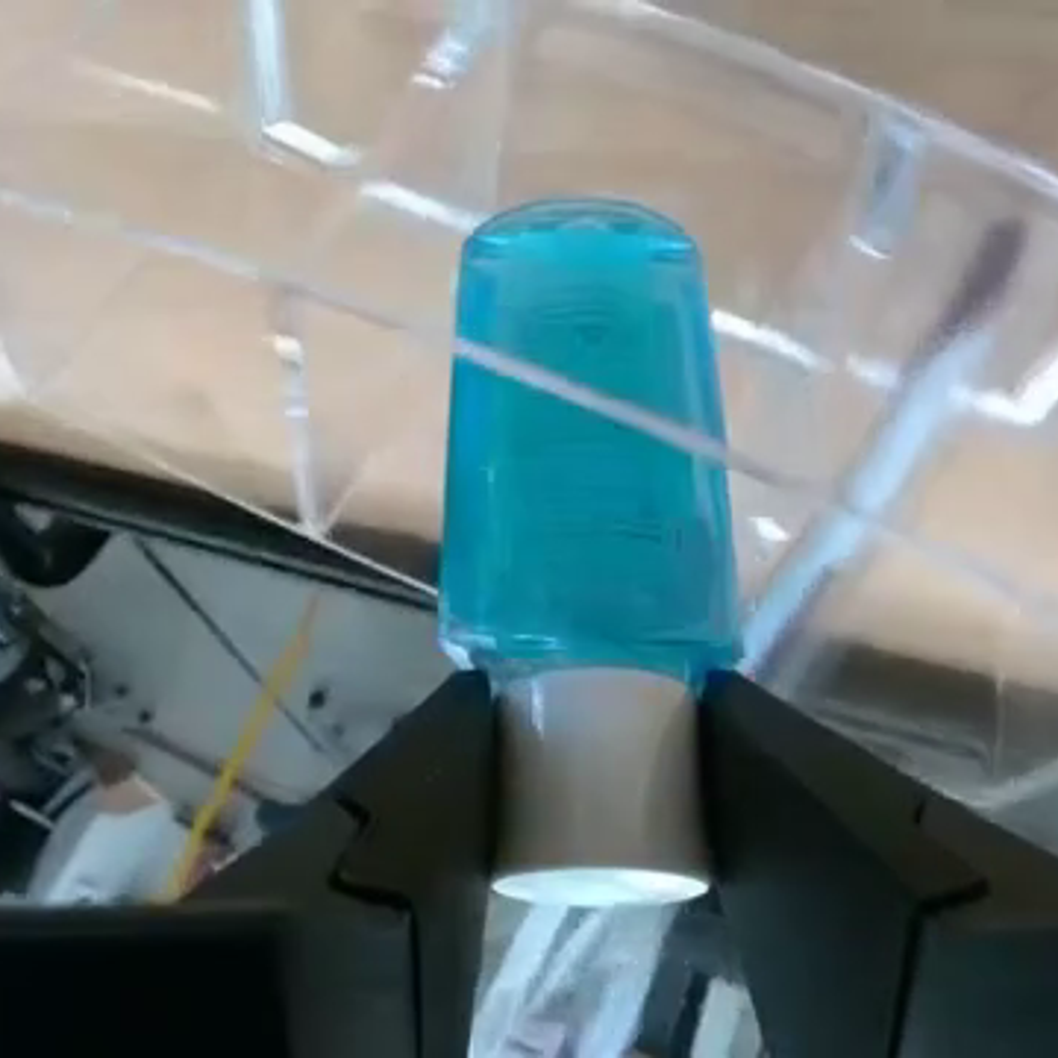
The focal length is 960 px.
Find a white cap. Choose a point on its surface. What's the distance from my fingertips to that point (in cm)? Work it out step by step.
Where the fingertips would meet: at (592, 705), depth ≈ 11.0 cm
White cap: at (603, 841), depth ≈ 8.9 cm
Forward = object depth − fingertip depth = 8.9 − 11.0 = -2.1 cm
Right of the fingertips ≈ -0.1 cm
Down from the fingertips ≈ 0.9 cm
Distance = √(forward² + right² + down²) = √((-2.1)² + (-0.1)² + 0.9²) = 2.3 cm
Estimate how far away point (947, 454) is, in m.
0.200
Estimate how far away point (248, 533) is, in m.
0.359
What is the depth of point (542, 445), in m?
0.110
